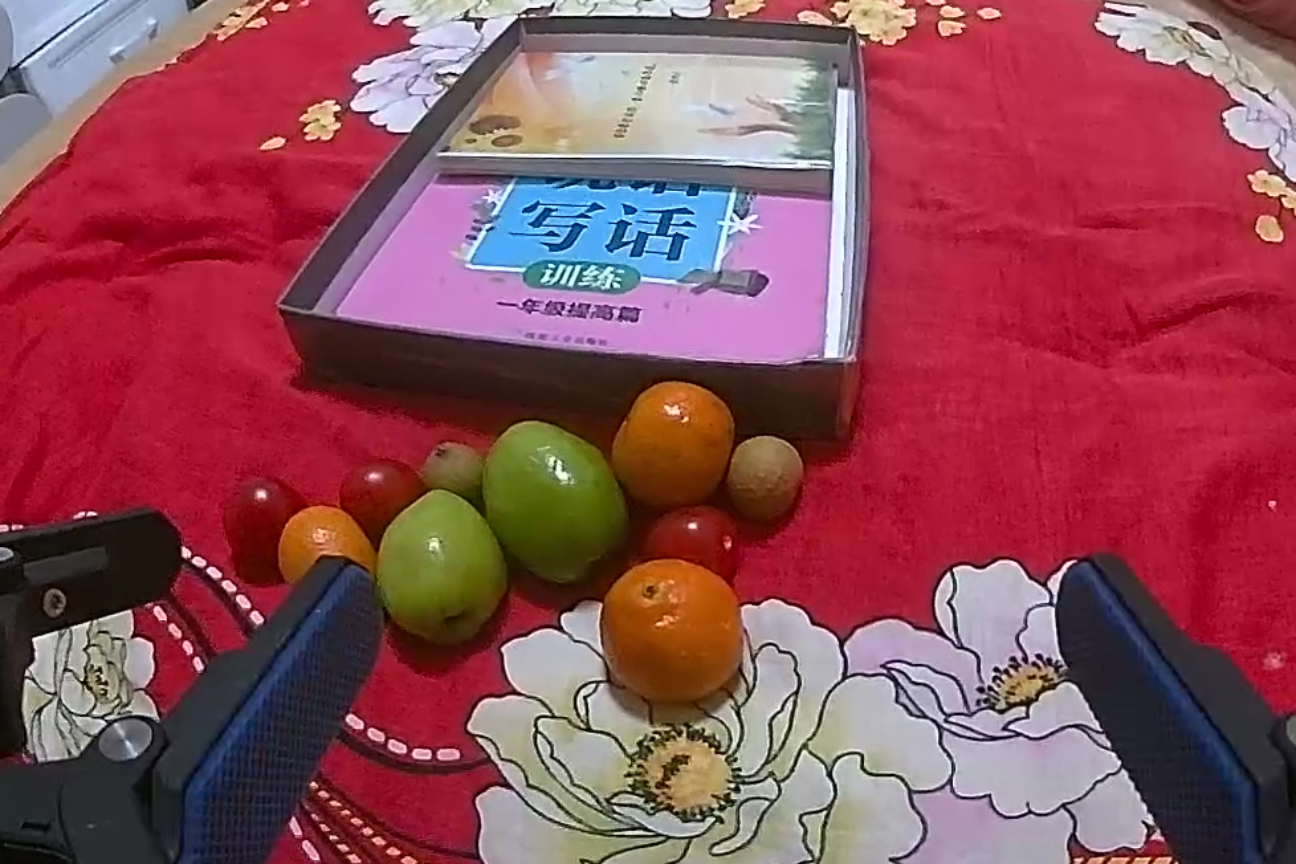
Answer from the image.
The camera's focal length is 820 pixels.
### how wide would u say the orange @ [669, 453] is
36 millimeters

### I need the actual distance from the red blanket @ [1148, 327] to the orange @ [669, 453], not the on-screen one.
214 millimeters

